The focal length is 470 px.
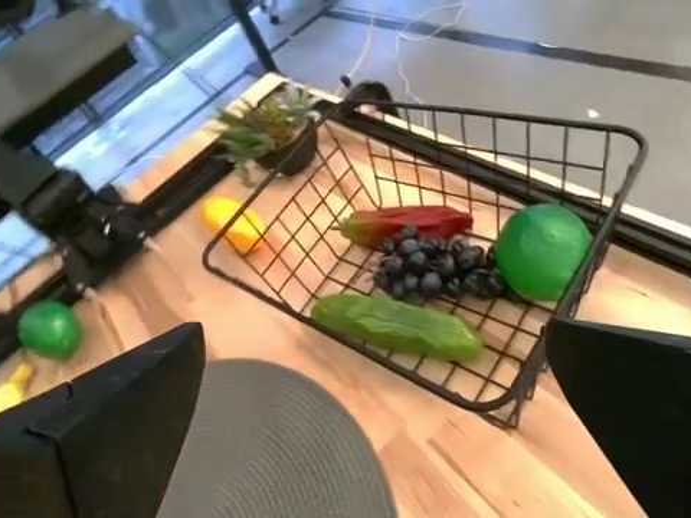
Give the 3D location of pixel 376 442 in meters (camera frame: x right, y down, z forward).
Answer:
(0.025, 0.147, 0.373)

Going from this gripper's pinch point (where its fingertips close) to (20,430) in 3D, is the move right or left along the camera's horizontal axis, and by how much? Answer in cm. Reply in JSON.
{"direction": "left", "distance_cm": 5.0}

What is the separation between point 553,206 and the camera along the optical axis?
1.212ft

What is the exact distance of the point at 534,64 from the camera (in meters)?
2.023

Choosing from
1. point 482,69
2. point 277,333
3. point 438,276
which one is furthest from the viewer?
point 482,69

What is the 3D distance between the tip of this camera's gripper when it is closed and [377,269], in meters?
0.335

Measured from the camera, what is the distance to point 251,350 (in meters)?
0.477

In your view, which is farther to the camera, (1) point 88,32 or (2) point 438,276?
(1) point 88,32

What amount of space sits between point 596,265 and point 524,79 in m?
1.854

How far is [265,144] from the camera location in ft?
1.872

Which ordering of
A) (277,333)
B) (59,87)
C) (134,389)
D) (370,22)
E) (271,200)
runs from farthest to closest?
(370,22)
(59,87)
(271,200)
(277,333)
(134,389)

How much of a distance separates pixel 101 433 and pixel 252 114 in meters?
0.551

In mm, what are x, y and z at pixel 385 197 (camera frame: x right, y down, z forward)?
(45, -71, 539)

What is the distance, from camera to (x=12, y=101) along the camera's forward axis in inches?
35.30

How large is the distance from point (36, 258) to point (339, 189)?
1.766ft

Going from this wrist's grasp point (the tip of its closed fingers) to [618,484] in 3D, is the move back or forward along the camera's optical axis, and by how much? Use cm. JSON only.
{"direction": "forward", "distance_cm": 19.2}

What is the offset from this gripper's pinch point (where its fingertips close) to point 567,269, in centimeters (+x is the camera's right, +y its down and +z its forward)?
(15.5, -1.1, 23.4)

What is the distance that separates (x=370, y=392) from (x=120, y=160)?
2949 millimetres

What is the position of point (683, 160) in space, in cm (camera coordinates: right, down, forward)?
(105.0, -30.7, 145.5)

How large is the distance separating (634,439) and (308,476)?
0.335 m

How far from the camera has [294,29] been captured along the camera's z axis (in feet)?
10.477

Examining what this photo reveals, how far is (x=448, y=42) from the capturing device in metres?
2.374

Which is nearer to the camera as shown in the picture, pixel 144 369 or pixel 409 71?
pixel 144 369

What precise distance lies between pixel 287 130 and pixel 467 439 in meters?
0.408

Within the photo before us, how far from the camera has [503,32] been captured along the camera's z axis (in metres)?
2.258

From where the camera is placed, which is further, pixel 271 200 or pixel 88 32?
pixel 88 32

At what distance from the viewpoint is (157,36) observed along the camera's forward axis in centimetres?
315.7
